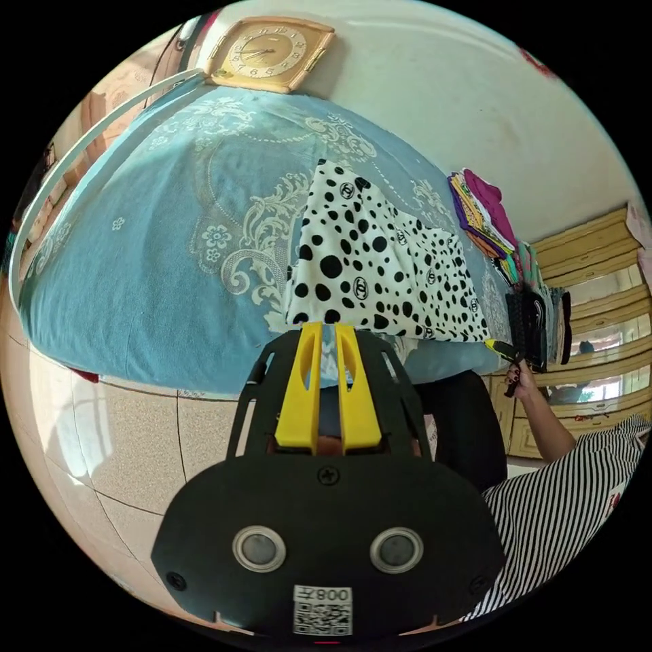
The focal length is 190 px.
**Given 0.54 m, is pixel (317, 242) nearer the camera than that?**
yep

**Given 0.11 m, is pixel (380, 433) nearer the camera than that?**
yep

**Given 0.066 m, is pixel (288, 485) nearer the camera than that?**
yep

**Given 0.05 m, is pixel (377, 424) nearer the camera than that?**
nope

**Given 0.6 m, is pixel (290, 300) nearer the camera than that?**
yep

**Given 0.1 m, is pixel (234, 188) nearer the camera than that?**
nope

